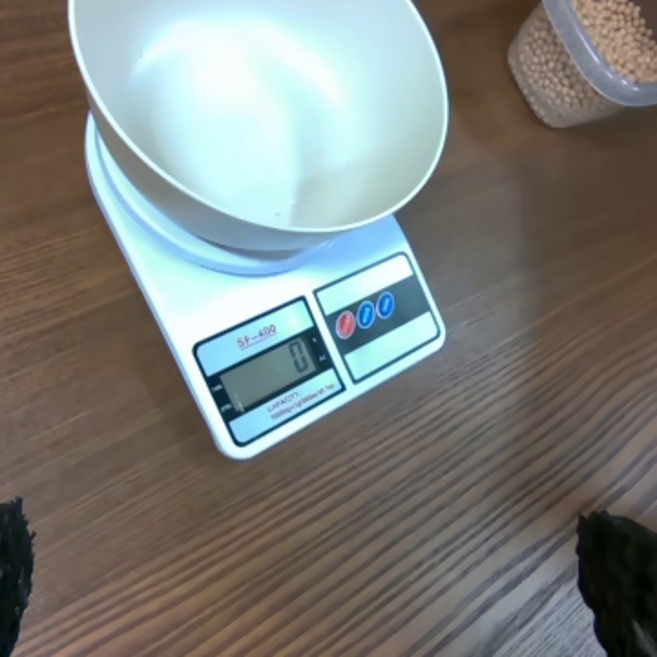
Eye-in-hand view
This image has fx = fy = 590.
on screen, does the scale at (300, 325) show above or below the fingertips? above
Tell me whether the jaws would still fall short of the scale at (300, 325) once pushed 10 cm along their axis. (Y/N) Y
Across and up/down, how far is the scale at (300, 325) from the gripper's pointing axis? left: 0.9 cm, down: 6.2 cm
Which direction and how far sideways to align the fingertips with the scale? left: 0.9 cm
